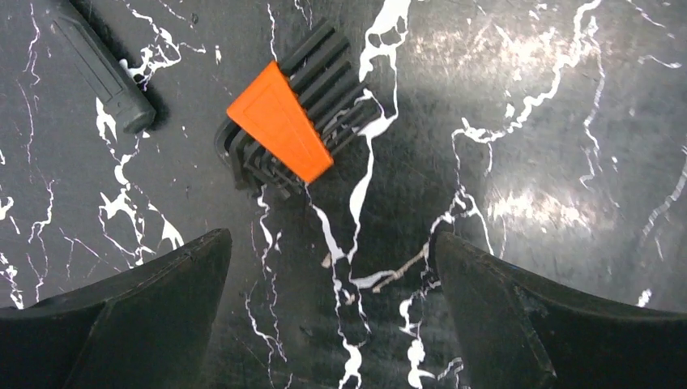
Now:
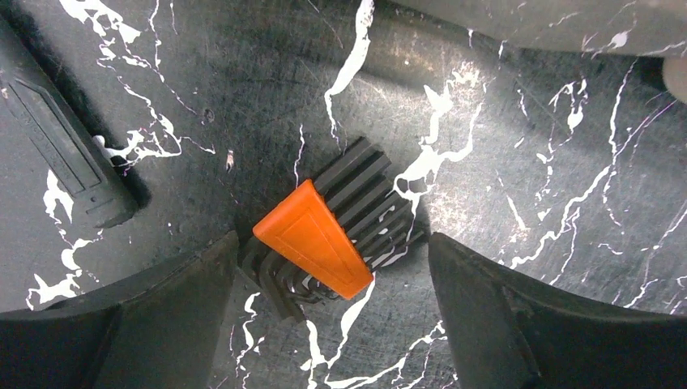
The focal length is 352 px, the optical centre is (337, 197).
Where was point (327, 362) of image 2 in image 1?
[346, 256]
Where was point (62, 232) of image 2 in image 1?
[112, 150]
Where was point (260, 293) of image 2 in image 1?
[267, 184]
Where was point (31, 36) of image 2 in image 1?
out of view
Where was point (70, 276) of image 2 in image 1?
[123, 191]
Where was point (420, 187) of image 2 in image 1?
[394, 38]
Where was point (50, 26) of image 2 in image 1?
out of view
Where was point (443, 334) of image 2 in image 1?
[465, 209]
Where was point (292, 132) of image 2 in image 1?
[262, 13]
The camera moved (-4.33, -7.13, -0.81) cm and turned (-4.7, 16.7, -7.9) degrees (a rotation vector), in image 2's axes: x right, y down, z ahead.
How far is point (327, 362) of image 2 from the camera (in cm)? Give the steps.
In image 1: (346, 256)
Lens distortion: small
Corrected for the turn = (346, 256) rotated by (4.7, -16.7, 7.9) degrees = (235, 222)
Parallax in y = 222 − 362 = -140 px
Pixels from centre = 222 − 197 = 25 px
Depth = (focal length × move down − pixels from centre × move ahead) ÷ parallax = (352 × (-7.13) − 25 × (-0.81)) ÷ (-140) = (-2509.76 − (-20.25)) ÷ (-140) = -2489.51 ÷ (-140) = 17.8 cm
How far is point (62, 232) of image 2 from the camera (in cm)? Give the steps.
In image 1: (112, 150)
Lens distortion: small
Corrected for the turn = (112, 150) rotated by (4.7, -16.7, 7.9) degrees = (-65, 53)
Parallax in y = 53 − 232 = -179 px
Pixels from centre = 53 − 197 = -144 px
Depth = (focal length × move down − pixels from centre × move ahead) ÷ parallax = (352 × (-7.13) − (-144) × (-0.81)) ÷ (-179) = (-2509.76 − 116.64) ÷ (-179) = -2626.4 ÷ (-179) = 14.7 cm
